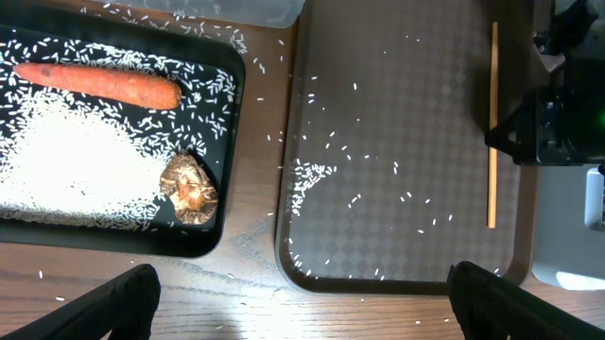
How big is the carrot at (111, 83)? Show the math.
Physical size ≈ 14.0 cm
Endpoints: (18, 65), (180, 97)
Apparent size = √((180 - 18)² + (97 - 65)²) = 165 px
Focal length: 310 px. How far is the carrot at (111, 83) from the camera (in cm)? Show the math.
Depth = focal length · physical size / apparent size = 310 · 14.0 / 165 = 26.3 cm
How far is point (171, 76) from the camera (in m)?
0.291
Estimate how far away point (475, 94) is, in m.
0.352
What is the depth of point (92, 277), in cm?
27.9
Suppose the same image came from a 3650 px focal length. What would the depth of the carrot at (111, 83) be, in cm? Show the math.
Depth = focal length · physical size / apparent size = 3650 · 14.0 / 165 = 309.7 cm
